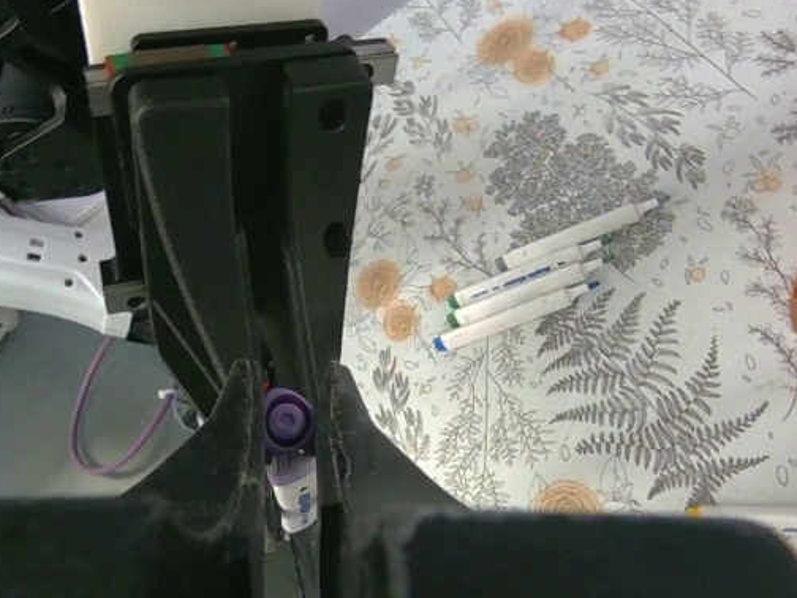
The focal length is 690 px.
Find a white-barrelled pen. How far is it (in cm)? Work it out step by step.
Pixel: (560, 299)
Endpoints: (436, 347), (598, 285)
Span in pixels = sqrt((598 - 436)^2 + (347 - 285)^2) = 173 px
Physical span ≈ 11.0 cm
Distance = focal length * physical span / span in pixels = 690 * 11.0 / 173 = 43.9 cm
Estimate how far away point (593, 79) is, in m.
0.484
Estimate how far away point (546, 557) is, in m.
0.032
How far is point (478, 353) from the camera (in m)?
0.459
